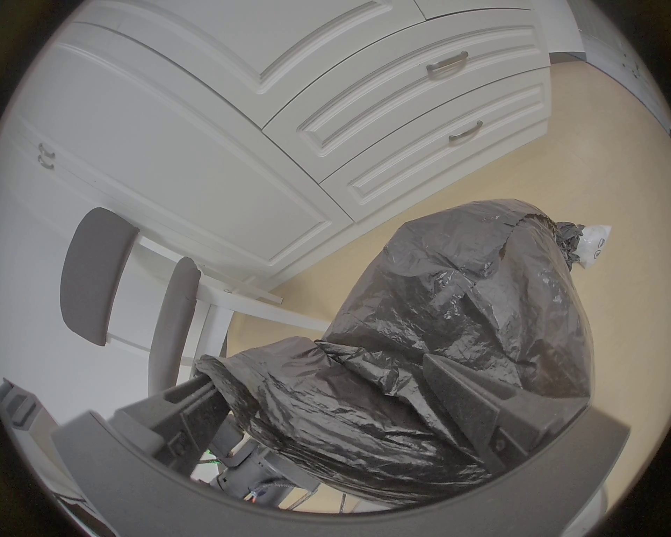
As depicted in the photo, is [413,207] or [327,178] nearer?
[327,178]

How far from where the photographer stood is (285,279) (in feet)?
2.557

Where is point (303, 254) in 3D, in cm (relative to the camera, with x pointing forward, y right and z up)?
(64.8, -11.4, 5.5)

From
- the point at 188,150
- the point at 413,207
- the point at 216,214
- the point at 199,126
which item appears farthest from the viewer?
the point at 413,207

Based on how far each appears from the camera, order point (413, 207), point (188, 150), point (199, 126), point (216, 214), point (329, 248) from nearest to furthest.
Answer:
1. point (199, 126)
2. point (188, 150)
3. point (216, 214)
4. point (413, 207)
5. point (329, 248)

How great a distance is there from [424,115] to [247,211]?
499 millimetres

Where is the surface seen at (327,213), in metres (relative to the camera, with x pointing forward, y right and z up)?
(0.510, -0.022, 0.164)

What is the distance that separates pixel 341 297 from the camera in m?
0.588

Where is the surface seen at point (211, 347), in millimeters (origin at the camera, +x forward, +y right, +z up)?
(241, -198, -125)

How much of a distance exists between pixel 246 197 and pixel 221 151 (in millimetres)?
133

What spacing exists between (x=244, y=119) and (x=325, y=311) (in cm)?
56.9

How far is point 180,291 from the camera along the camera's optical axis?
207 millimetres

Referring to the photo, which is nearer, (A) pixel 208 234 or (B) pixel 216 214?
(B) pixel 216 214

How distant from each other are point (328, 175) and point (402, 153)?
0.628ft

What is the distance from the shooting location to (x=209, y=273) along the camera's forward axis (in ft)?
1.759

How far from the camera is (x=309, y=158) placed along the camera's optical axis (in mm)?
364

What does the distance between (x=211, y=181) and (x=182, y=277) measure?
26.8cm

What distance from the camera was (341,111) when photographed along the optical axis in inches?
11.29

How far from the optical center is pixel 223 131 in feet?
0.892

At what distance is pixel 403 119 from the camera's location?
309mm

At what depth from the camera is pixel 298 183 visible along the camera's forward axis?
1.359 feet

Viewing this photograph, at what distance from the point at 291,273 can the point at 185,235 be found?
42.7cm

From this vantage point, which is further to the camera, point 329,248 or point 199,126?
point 329,248
